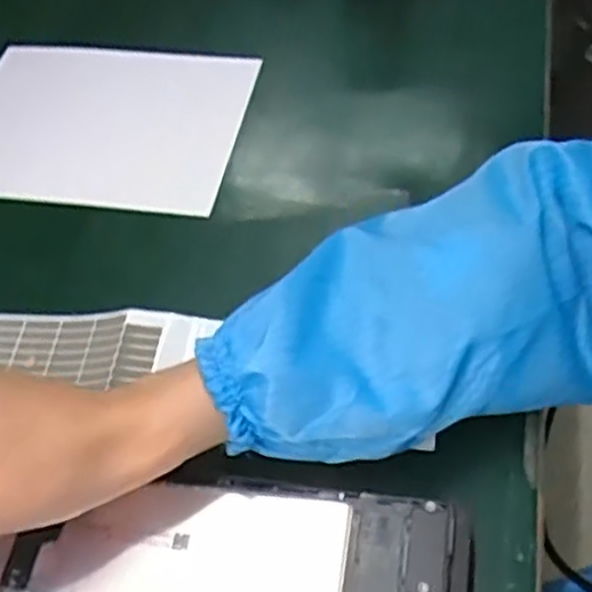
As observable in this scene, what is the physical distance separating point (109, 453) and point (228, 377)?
0.056 meters

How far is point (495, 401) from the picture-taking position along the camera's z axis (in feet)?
1.112

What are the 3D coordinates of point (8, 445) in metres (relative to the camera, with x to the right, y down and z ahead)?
(-0.108, 0.057, 0.293)

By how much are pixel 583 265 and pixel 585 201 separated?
0.095 feet

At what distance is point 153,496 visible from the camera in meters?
0.348

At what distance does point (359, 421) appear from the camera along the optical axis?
32.0 centimetres

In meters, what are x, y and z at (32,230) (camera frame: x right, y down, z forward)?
(-0.164, -0.040, 0.496)

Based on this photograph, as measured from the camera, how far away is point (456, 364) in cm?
31.9

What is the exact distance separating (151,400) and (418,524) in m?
0.126

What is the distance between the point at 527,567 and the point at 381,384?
0.361 feet

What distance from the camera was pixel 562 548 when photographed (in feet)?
3.766

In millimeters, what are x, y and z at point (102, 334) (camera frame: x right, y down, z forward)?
(-106, 22, 428)

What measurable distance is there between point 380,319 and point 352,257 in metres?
0.037

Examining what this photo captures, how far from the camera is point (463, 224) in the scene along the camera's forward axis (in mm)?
350

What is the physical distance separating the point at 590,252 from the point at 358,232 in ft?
0.354

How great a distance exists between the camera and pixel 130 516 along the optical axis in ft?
1.135

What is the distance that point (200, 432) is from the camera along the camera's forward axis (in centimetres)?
32.0

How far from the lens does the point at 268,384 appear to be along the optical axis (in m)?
0.313
